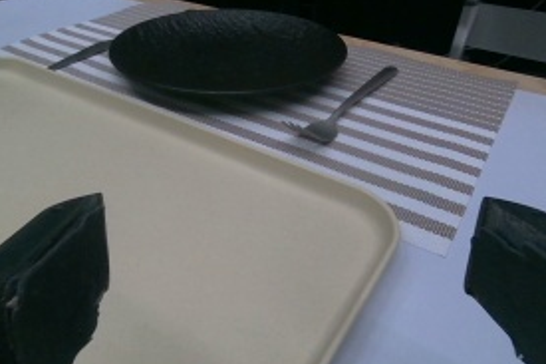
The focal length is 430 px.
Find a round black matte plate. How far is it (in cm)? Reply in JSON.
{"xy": [213, 50], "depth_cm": 40.8}
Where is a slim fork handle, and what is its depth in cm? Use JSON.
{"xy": [386, 74], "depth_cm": 38.2}
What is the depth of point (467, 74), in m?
0.400
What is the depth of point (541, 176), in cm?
27.1
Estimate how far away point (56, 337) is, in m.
0.071
